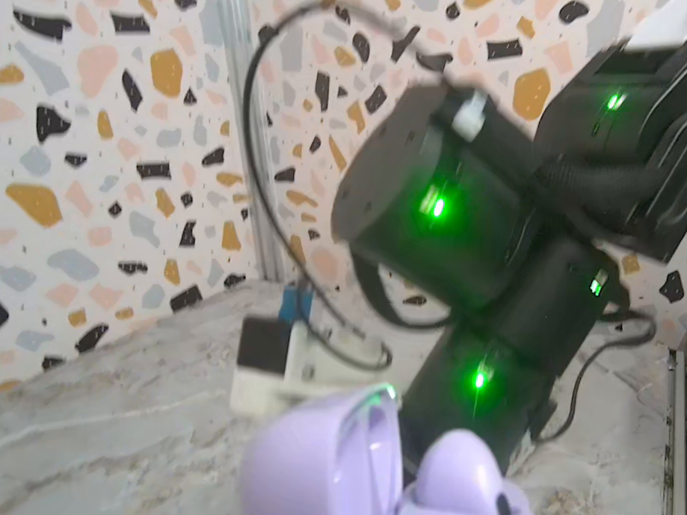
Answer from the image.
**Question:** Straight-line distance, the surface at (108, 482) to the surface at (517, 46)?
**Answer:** 667 mm

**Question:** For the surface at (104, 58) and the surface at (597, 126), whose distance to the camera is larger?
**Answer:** the surface at (104, 58)

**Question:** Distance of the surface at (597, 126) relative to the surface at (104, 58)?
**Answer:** 719 mm

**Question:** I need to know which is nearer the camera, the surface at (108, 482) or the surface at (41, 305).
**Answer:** the surface at (108, 482)

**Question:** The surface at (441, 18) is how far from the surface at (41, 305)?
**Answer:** 635 mm

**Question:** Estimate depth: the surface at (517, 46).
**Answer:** 684 mm

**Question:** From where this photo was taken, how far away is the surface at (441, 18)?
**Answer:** 736 mm

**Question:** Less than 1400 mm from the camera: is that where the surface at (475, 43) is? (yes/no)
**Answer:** yes

